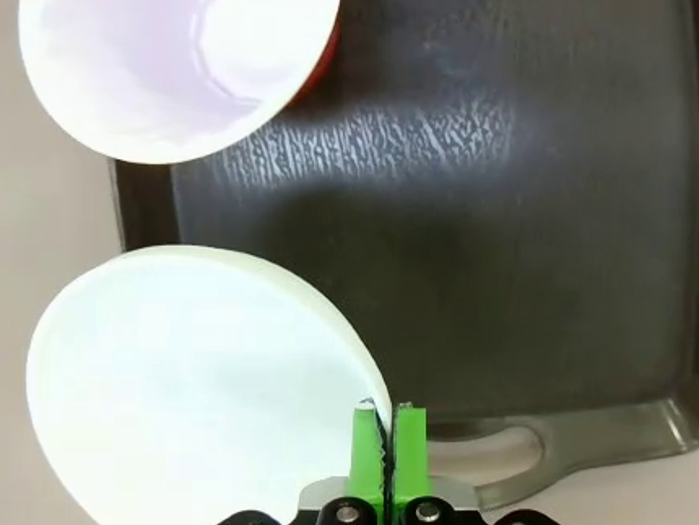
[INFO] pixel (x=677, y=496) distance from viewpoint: 28 cm.
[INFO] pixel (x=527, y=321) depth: 26 cm.
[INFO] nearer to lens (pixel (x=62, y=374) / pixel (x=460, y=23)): Pixel (x=62, y=374).
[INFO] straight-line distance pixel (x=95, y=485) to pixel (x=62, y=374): 4 cm.
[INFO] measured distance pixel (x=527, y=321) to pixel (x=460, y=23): 14 cm.
